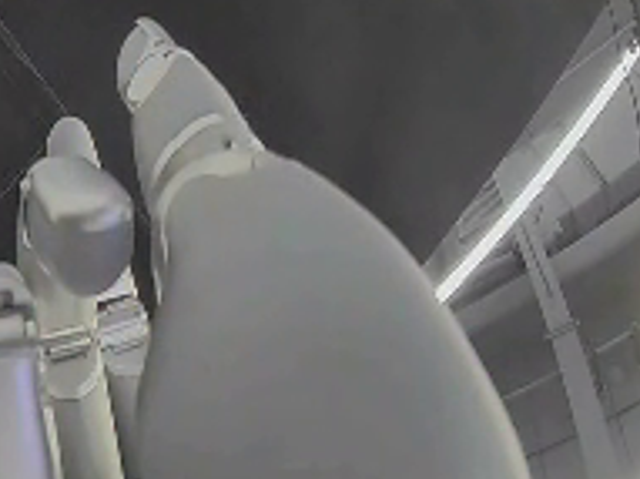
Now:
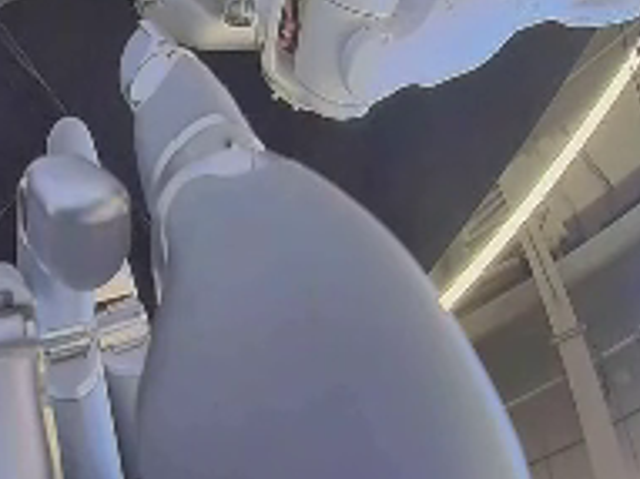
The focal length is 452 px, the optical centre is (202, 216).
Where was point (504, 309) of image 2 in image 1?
[498, 304]
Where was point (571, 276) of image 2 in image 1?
[565, 272]
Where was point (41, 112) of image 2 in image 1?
[36, 102]
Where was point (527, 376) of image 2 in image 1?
[521, 371]
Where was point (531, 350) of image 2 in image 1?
[525, 344]
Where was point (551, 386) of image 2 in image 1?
[545, 382]
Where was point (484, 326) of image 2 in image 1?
[479, 320]
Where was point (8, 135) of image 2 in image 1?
[2, 123]
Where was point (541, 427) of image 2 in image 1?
[534, 422]
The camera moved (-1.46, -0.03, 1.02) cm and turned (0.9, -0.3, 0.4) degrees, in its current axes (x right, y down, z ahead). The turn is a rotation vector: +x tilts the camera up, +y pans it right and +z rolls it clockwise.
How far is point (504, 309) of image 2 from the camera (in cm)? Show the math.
Same point in image 1: (498, 304)
Lens distortion: too large to triangulate
Estimated depth ≈ 255.2 cm
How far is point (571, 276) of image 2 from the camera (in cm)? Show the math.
Same point in image 1: (565, 272)
Lens distortion: too large to triangulate
Estimated depth ≈ 244.8 cm
